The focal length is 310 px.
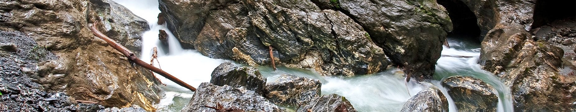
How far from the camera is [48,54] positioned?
15.4ft

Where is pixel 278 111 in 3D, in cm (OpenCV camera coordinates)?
(-13, 79, 439)

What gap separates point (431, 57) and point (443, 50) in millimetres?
4551

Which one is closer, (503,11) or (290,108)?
(290,108)

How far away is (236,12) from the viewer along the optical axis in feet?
31.1

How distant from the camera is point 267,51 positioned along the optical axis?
941cm

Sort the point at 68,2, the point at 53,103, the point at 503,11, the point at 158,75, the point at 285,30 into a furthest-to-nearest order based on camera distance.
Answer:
1. the point at 503,11
2. the point at 285,30
3. the point at 158,75
4. the point at 68,2
5. the point at 53,103

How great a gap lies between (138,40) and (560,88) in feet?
37.3

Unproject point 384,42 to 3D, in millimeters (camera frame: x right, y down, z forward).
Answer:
(2704, -368, 8688)

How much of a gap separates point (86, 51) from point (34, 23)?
0.83 meters

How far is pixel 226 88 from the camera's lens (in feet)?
15.7

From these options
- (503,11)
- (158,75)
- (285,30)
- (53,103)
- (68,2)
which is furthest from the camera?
(503,11)

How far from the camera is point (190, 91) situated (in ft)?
22.4

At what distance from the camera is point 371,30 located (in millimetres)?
8594

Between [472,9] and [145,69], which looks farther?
[472,9]

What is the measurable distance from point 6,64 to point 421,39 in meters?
8.70

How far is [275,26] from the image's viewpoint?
895cm

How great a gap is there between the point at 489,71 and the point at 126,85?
10056mm

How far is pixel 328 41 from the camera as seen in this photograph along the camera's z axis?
863cm

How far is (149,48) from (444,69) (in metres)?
9.80

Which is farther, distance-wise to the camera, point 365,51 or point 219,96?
point 365,51

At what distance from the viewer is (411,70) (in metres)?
8.69

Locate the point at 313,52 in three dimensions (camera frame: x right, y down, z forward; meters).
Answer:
(0.76, -0.11, 9.10)
